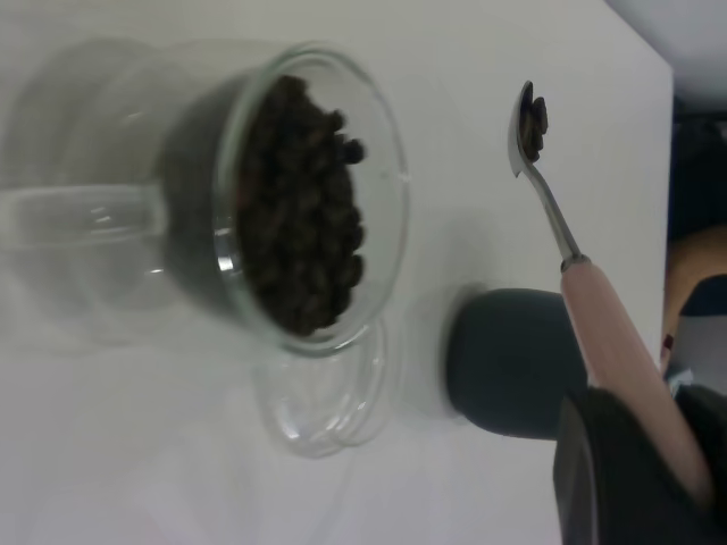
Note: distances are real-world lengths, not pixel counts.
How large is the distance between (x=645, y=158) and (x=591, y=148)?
215 mm

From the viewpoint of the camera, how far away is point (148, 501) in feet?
0.85

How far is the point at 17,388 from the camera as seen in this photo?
8.53 inches

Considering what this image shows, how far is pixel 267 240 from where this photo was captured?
190 millimetres

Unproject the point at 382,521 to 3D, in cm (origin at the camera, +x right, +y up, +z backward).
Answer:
(0.6, -13.6, -39.2)

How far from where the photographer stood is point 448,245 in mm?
446

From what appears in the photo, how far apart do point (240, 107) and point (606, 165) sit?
619 millimetres

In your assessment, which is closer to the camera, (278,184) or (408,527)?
(278,184)

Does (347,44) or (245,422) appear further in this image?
(347,44)

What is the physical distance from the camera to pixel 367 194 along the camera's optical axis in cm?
36.9

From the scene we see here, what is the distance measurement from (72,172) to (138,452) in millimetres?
102

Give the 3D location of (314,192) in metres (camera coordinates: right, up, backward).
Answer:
(-0.017, 0.027, -0.208)

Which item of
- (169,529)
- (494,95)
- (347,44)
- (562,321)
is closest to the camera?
(169,529)

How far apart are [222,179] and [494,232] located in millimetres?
352

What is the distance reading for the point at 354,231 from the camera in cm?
22.9

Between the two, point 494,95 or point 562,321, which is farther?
point 494,95

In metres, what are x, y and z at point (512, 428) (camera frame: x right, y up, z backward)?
(0.084, -0.088, -0.414)

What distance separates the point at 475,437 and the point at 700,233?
2.894ft

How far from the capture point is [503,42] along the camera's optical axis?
509mm

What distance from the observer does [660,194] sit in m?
0.93

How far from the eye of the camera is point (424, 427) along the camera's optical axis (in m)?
0.43

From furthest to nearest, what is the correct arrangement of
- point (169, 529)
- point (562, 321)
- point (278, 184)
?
1. point (562, 321)
2. point (169, 529)
3. point (278, 184)

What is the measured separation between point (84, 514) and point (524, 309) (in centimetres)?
27.2
